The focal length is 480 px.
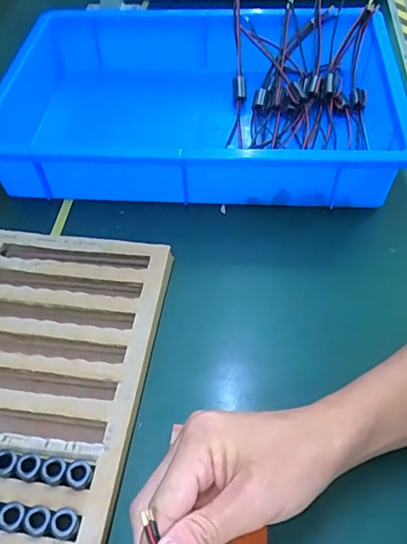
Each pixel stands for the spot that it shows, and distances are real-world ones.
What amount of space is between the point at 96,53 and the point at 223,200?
0.28m

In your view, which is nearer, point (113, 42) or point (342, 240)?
point (342, 240)

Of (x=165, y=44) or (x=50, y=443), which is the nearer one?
(x=50, y=443)

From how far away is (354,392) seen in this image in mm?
309

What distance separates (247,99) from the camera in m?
0.57

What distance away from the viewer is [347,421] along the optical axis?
29.2cm

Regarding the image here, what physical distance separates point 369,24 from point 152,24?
9.99 inches

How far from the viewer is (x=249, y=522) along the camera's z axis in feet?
0.83

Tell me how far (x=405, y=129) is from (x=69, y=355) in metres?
0.35

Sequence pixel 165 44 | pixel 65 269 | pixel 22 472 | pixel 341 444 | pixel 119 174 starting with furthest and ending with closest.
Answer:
pixel 165 44 > pixel 119 174 > pixel 65 269 > pixel 22 472 > pixel 341 444

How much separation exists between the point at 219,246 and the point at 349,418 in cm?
23.1

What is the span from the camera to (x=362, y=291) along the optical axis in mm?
460

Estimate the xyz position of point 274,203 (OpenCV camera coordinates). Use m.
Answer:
(0.072, -0.070, 0.494)

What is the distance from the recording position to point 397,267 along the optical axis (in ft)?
1.53

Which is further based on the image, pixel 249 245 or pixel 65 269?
pixel 249 245

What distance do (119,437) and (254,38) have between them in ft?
1.52

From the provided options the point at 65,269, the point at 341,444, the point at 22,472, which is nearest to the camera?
the point at 341,444

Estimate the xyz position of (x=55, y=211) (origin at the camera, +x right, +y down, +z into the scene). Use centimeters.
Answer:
(-15.7, -6.4, 51.0)

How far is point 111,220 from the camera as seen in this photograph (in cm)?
49.8

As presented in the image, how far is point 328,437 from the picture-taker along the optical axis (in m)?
0.28

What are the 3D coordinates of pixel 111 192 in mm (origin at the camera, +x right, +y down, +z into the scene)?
(-95, -82, 497)

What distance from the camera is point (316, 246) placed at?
480mm

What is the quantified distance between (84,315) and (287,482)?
22.8cm
